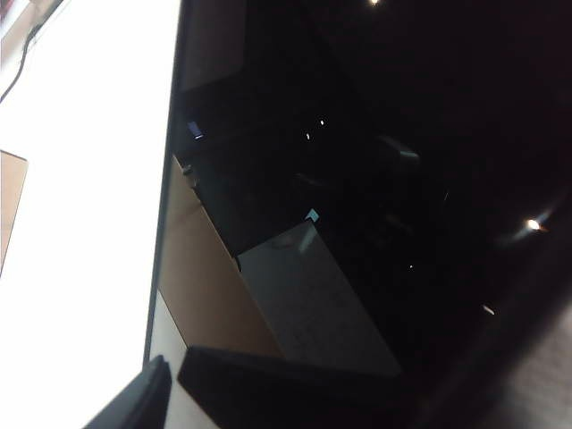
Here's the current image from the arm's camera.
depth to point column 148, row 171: 21 centimeters
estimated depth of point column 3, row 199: 32 centimeters
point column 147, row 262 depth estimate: 18 centimeters
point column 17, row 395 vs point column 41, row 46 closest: point column 17, row 395
